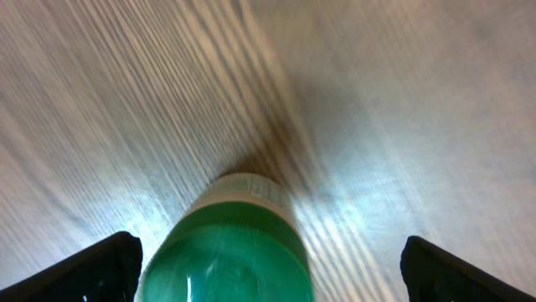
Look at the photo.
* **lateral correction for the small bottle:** left
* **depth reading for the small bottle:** 4 inches
